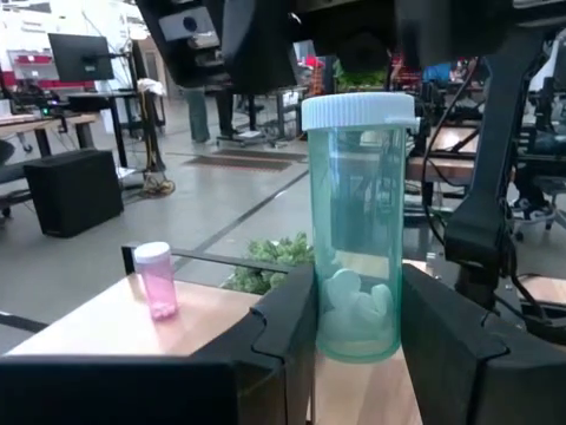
Operator: A snug case is made for the white cap at x=347, y=110 and another for the pink bottle at x=151, y=253. Which case should the gripper reach for to store the white cap at x=347, y=110, the bigger box or the smaller box?
a) the smaller box b) the bigger box
Robot: a
Operator: Suppose the picture is spun 180°: on which side of the white cap at x=347, y=110 does the pink bottle at x=151, y=253 land, left or right?
a) left b) right
Robot: b
Operator: Which is less likely to get stuck when fed through a small hole, the pink bottle at x=151, y=253 or the white cap at x=347, y=110?
a) the white cap b) the pink bottle
Robot: a
Operator: To shift a zoomed-in viewing window from the pink bottle at x=151, y=253 over to the white cap at x=347, y=110, would the window move left or right?
a) right b) left
Robot: a
Operator: Counting pixel rows from the top of the image, which of the pink bottle at x=151, y=253 or the white cap at x=347, y=110 has the lower row index?
a) the white cap b) the pink bottle
Robot: a
